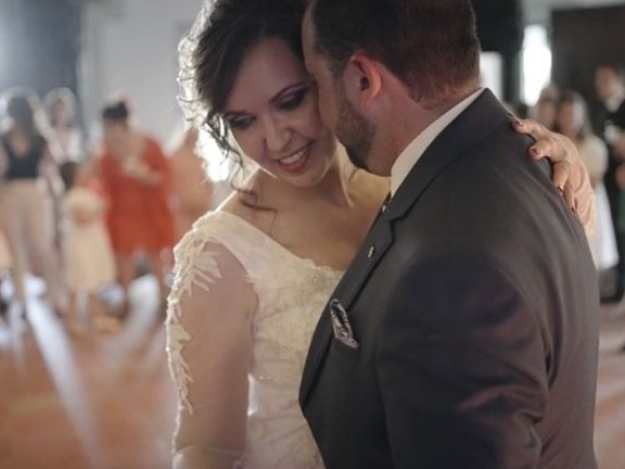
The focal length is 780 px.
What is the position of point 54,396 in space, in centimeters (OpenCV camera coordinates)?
(-104, 65, 314)

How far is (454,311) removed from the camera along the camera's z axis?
2.15ft

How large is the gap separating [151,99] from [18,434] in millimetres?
4044

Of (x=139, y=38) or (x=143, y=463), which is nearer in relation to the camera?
(x=143, y=463)

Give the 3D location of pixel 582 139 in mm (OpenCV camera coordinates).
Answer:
(1000, -352, 2911)

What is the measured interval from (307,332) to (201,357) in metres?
0.16

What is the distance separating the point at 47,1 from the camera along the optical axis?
5.55 m

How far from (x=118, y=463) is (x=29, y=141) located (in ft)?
6.90

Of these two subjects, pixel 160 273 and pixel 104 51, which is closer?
pixel 160 273

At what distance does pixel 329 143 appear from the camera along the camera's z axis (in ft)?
3.63

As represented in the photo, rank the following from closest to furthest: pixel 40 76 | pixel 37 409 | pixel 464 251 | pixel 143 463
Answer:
pixel 464 251
pixel 143 463
pixel 37 409
pixel 40 76

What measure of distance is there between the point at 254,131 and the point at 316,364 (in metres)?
0.33

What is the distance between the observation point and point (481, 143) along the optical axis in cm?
79

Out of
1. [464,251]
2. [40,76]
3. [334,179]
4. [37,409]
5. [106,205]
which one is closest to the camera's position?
[464,251]

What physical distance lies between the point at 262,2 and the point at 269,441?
0.62 metres

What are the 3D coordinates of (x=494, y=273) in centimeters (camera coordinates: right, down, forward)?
(15, 3, 66)

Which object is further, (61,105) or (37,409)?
(61,105)

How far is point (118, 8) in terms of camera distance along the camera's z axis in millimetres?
6216

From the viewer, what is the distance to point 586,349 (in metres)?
0.81

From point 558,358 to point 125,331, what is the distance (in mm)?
3544

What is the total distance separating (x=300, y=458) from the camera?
1141mm

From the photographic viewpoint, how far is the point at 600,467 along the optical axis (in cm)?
224

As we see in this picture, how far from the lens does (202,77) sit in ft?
3.37
